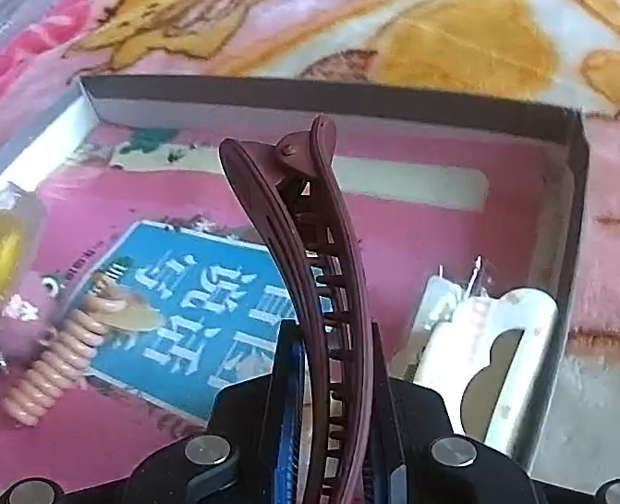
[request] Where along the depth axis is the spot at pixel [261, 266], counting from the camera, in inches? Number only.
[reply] 9.5
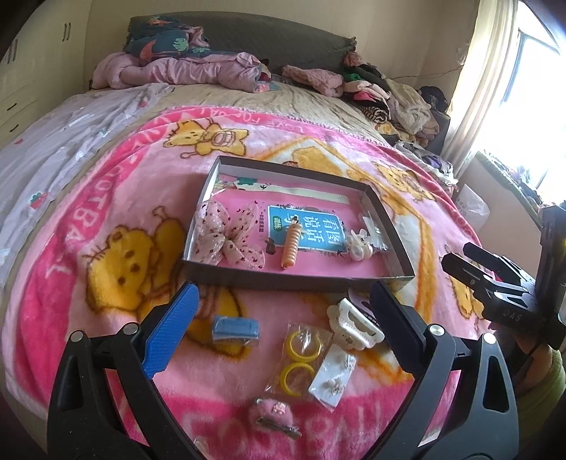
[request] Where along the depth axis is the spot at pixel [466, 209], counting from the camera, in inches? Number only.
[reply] 48.3
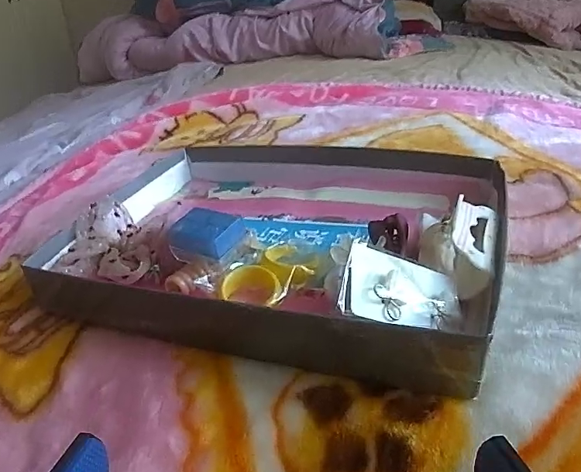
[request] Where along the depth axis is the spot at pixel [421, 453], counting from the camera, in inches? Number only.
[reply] 7.2
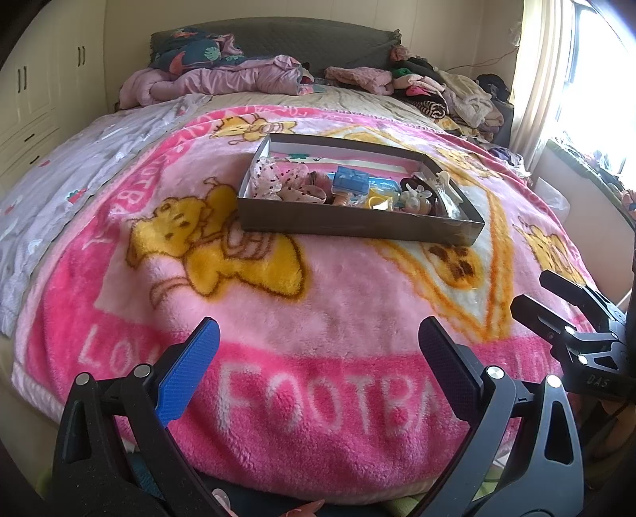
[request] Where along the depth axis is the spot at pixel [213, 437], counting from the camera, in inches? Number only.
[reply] 4.8
